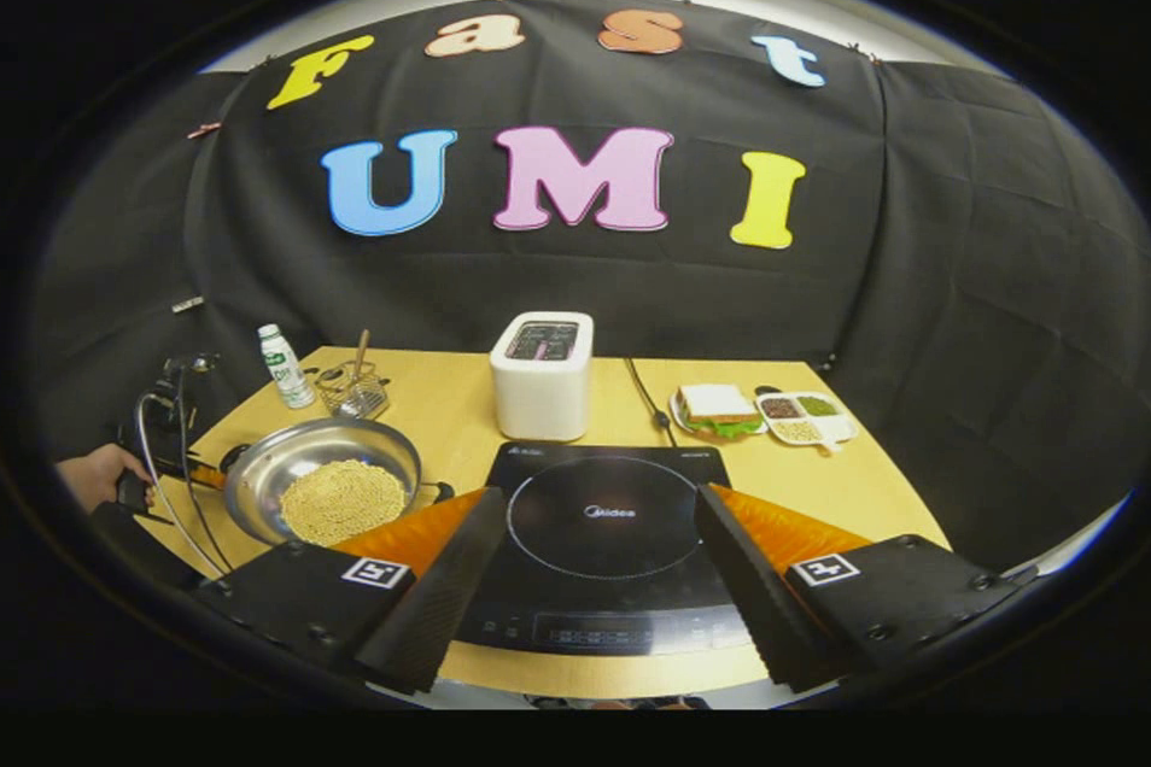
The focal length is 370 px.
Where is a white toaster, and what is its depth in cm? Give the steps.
Position in the image: (542, 375)
Edge pixels: (492, 372), (589, 378)
Size in pixels = sqrt((589 - 492)**2 + (378 - 372)**2) = 97 px
Real size ~ 11.5 cm
Distance from the camera = focal length * real size / size in pixels = 370 * 11.5 / 97 = 43.9 cm
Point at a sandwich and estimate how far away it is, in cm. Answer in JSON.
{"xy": [716, 408], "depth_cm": 49.6}
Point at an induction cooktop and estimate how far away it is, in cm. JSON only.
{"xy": [597, 534], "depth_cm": 31.0}
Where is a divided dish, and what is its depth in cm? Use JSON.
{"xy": [805, 419], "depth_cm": 51.1}
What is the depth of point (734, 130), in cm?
55.8
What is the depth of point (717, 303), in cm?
80.3
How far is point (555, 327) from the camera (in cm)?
54.1
